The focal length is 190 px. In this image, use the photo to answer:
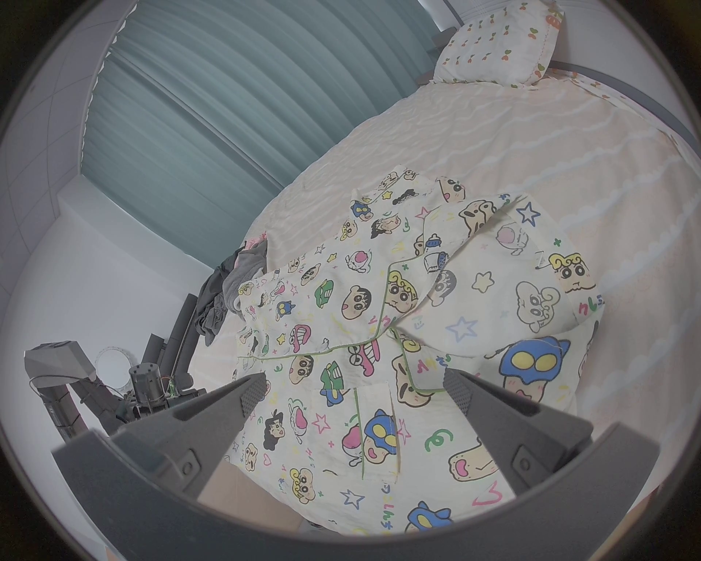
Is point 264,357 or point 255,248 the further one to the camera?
point 255,248

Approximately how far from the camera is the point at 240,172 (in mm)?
1330

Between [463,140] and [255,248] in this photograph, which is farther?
[255,248]

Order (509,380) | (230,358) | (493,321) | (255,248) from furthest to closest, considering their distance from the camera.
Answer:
(255,248) > (230,358) > (493,321) > (509,380)

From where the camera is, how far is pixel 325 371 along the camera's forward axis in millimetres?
225

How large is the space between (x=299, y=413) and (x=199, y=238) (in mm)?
2458

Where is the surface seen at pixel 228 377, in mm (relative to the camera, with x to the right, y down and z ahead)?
(-316, 251, 404)

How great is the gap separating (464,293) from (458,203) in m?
0.111

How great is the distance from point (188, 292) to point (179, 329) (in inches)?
20.53

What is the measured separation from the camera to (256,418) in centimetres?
26.1

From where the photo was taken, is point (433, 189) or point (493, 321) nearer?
point (493, 321)

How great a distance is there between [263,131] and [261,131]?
0.014m

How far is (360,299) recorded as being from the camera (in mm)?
248

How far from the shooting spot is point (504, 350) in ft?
0.340

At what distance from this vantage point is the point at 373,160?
0.485 meters

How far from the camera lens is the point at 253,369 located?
0.336 meters

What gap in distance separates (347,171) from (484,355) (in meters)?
0.626

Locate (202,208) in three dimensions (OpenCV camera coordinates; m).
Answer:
(-1.506, -0.743, 1.544)

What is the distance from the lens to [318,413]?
0.199m

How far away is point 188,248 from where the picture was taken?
192.5 centimetres

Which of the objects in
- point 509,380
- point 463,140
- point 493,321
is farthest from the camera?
point 463,140

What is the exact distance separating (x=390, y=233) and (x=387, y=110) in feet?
3.345

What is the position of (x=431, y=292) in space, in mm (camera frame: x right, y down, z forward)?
(87, 12, 194)
